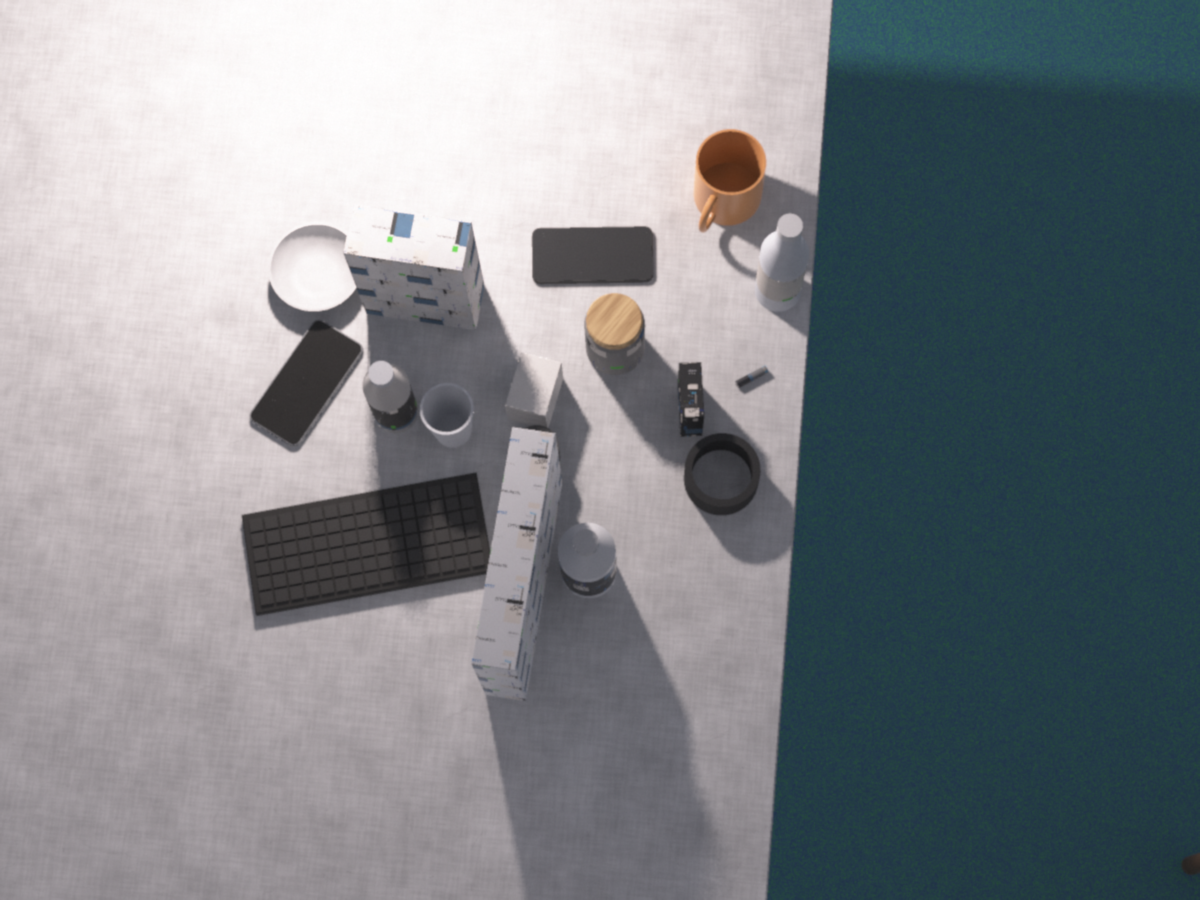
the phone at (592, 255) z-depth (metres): 2.77
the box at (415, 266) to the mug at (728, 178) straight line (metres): 0.48
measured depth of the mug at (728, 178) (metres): 2.80
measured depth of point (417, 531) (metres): 2.67
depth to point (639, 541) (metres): 2.68
